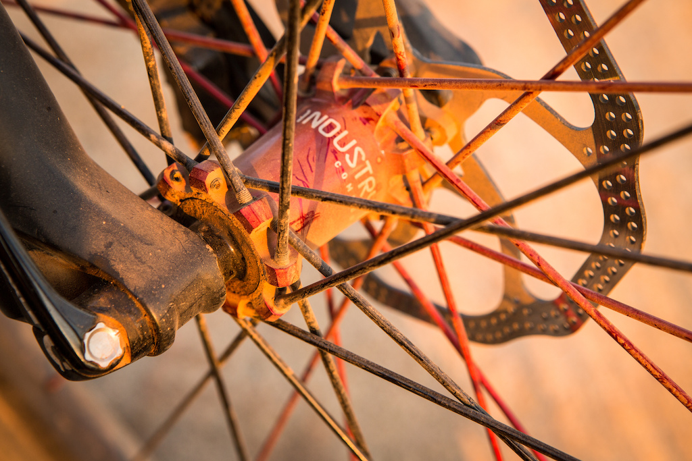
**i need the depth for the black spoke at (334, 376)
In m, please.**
Roughly 0.252 m

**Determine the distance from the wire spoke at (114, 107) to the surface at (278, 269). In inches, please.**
Roughly 3.2 in

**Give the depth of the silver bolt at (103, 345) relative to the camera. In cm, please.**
Roughly 20.3 cm

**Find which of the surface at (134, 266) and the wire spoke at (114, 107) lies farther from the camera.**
The wire spoke at (114, 107)

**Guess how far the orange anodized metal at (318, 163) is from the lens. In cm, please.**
Roughly 24.2 cm

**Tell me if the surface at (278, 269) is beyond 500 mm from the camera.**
No

